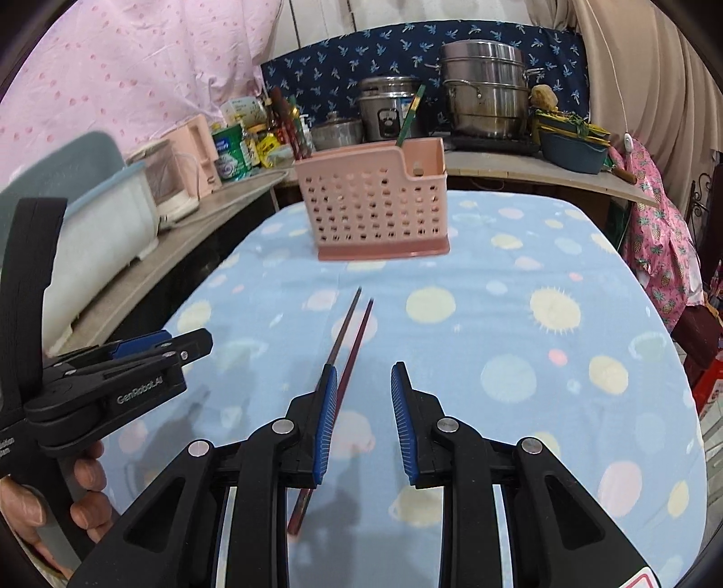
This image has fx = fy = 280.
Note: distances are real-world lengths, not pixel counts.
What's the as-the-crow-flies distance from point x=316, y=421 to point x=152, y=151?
approx. 74.2 cm

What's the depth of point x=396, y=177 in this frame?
approx. 29.8 cm

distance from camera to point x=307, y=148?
approx. 33.8 cm

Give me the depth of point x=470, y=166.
approx. 57.6 cm

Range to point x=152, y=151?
approx. 45.6 cm

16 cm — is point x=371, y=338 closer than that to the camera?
no

